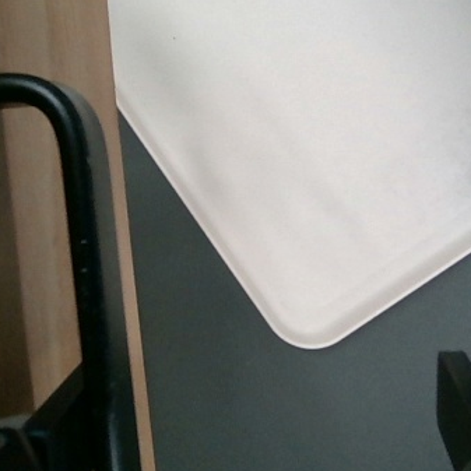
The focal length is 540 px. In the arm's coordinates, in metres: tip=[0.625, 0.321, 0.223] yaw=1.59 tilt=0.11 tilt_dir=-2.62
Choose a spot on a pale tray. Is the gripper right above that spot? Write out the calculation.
Pale tray: at (338, 85)
Spot straight below the gripper: (313, 240)
Error right in the image ≈ 0.020 m
Error up in the image ≈ 0.110 m
Image right, in the arm's axes = (cos(yaw), sin(yaw)) = (cos(1.59), sin(1.59)) = (-0.019, 1.000)
Image up, in the arm's axes = (-sin(yaw), cos(yaw)) = (-1.000, -0.019)
Move = error right * image right + error up * image up = 0.020 * (-0.019, 1.000) + 0.110 * (-1.000, -0.019) = (-0.110, 0.018) m
Goal = tip + move = (0.625, 0.321) + (-0.110, 0.018) = (0.515, 0.339) m
Distance to move = sqrt((-0.110)^2 + 0.018^2) = 0.111 m
Lined up (within 0.02 m)? 0.111 >= 0.02, so no
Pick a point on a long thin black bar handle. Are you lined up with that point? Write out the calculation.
Long thin black bar handle: at (63, 105)
Spot straight below the gripper: (313, 240)
Error right in the image ≈ -0.047 m
Error up in the image ≈ 0.073 m
Image right, in the arm's axes = (cos(yaw), sin(yaw)) = (cos(1.59), sin(1.59)) = (-0.019, 1.000)
Image up, in the arm's axes = (-sin(yaw), cos(yaw)) = (-1.000, -0.019)
Move = error right * image right + error up * image up = -0.047 * (-0.019, 1.000) + 0.073 * (-1.000, -0.019) = (-0.072, -0.048) m
Goal = tip + move = (0.625, 0.321) + (-0.072, -0.048) = (0.553, 0.273) m
Distance to move = sqrt((-0.072)^2 + (-0.048)^2) = 0.087 m
Lined up (within 0.02 m)? 0.087 >= 0.02, so no
